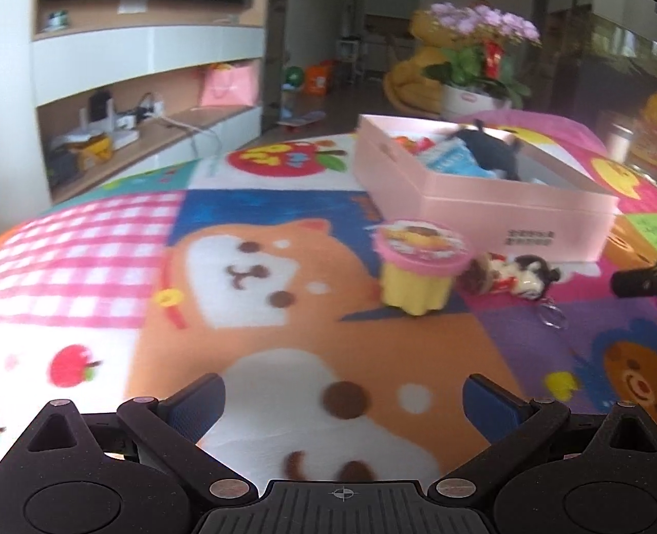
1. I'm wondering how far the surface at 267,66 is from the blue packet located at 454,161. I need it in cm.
around 242.0 cm
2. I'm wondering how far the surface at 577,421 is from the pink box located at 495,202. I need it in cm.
around 19.8 cm
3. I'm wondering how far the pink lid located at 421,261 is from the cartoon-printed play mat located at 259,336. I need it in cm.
around 9.3 cm
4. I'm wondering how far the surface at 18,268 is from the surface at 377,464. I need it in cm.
around 28.9 cm
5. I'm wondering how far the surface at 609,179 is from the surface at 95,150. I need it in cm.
around 148.0 cm
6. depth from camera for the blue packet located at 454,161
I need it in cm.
around 30.1 cm
